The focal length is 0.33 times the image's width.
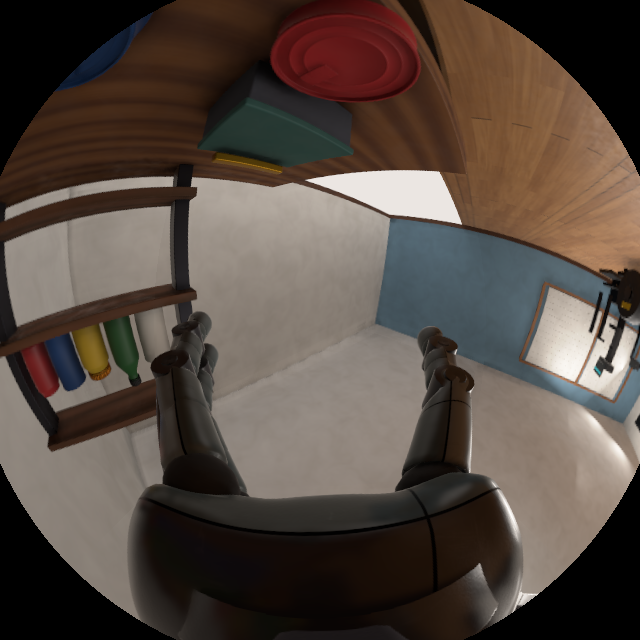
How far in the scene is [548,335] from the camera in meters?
2.835

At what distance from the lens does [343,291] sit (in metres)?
4.449

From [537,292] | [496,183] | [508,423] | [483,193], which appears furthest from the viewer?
[537,292]

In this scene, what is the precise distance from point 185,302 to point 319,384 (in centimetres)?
327.5

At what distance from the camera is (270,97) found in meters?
0.089

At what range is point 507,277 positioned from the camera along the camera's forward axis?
344.8cm

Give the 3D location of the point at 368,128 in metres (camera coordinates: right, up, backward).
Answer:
(0.058, 0.229, -0.175)

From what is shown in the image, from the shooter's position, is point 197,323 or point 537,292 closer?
point 197,323

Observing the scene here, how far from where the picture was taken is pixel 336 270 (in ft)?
13.262

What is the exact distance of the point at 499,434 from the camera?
2169 millimetres

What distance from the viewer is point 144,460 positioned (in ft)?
4.870

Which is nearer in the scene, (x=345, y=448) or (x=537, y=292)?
(x=345, y=448)

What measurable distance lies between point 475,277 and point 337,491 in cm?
506.1

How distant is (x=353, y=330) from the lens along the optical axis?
5.338 m

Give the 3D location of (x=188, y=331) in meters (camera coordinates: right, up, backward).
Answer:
(-0.065, -0.006, -0.091)

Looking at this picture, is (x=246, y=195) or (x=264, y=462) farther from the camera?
(x=246, y=195)

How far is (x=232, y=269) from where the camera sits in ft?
8.006

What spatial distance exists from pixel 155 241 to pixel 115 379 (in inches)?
64.18

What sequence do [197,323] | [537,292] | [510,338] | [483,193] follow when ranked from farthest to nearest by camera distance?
[510,338], [537,292], [483,193], [197,323]

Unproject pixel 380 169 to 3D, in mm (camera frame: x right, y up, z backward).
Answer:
(112, 279, -311)

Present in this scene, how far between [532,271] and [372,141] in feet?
18.201

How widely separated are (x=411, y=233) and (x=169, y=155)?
18.668 feet

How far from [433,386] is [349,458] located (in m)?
2.615
